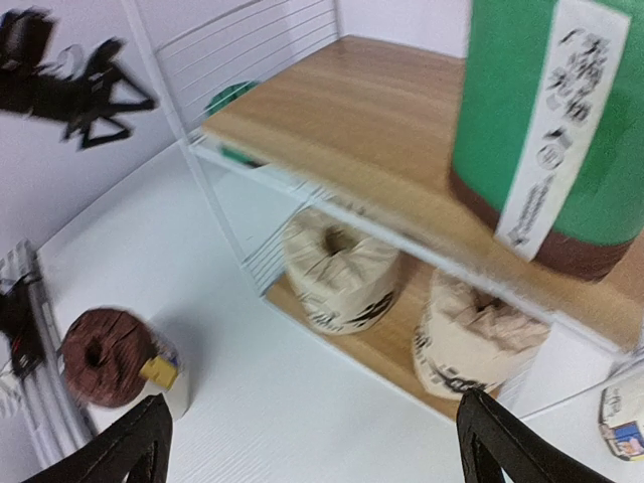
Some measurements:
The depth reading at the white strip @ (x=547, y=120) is 83 mm.
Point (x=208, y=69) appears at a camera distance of 641 mm.
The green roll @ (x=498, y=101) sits 97 mm from the camera.
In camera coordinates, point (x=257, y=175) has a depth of 202 mm.
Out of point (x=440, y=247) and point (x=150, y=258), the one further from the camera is point (x=150, y=258).
